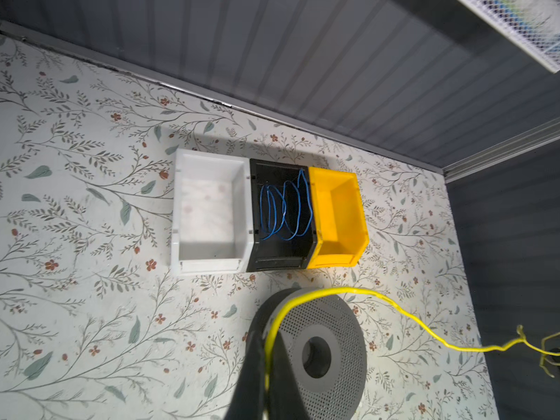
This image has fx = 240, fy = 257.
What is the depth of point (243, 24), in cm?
40.9
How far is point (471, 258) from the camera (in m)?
0.73
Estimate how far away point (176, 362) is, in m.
0.36
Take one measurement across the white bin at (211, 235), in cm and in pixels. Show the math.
Actual size ≈ 17.9 cm
Opposite edges: (211, 272), (215, 154)
Size in the image = sqrt((215 - 211)^2 + (272 - 154)^2) = 118 px
